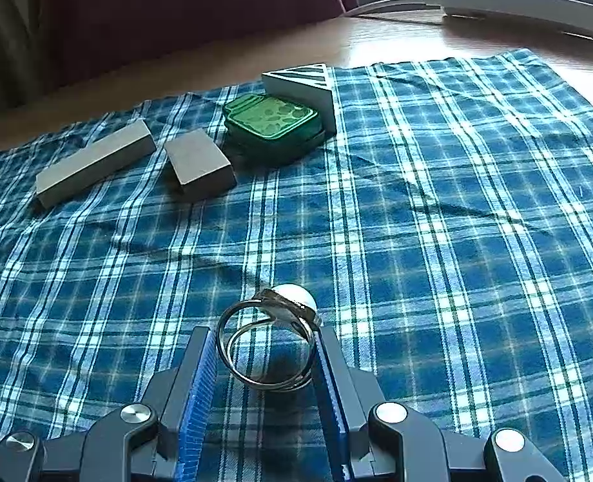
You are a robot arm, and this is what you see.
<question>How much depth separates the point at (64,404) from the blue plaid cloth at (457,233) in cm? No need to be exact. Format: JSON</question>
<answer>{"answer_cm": 3}</answer>
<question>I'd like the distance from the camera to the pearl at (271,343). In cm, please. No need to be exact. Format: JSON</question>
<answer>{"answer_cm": 15}</answer>
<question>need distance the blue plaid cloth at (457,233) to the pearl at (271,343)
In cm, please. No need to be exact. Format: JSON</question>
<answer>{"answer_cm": 10}</answer>
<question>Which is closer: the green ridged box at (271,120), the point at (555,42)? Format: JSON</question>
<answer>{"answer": "green ridged box at (271,120)"}</answer>
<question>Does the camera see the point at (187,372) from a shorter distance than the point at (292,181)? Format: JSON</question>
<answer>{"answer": true}</answer>
